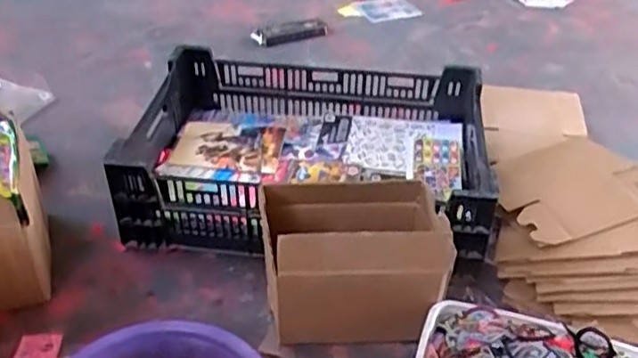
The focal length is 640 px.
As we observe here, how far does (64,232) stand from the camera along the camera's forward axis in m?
1.15

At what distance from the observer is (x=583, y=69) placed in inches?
62.22

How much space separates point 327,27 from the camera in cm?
164.3

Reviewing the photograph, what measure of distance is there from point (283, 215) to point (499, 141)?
0.58 metres

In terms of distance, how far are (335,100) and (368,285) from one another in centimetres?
50.7

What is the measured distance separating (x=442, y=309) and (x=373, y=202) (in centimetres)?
17.5

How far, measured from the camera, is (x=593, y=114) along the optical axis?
4.746 feet

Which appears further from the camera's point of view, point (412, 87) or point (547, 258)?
point (412, 87)

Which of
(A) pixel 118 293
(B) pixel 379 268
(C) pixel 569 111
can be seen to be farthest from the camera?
(C) pixel 569 111

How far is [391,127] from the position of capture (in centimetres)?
125.6

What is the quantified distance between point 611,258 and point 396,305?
0.33 metres

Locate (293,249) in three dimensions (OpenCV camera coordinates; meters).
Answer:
(-0.032, 0.089, 0.808)

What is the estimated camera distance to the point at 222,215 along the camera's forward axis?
102.3cm

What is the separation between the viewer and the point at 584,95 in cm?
150.0

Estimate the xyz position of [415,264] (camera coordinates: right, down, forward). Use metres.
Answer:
(0.126, 0.111, 0.832)

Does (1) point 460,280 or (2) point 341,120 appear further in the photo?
(2) point 341,120

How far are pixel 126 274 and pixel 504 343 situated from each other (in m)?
0.60

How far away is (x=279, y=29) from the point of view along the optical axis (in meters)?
1.69

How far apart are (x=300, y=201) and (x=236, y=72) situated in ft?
1.42

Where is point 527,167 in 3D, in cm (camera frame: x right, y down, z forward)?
(38.5, -2.1, 118.5)

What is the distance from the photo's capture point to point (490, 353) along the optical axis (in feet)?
2.56

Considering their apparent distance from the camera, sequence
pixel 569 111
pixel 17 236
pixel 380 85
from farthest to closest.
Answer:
pixel 569 111 → pixel 380 85 → pixel 17 236
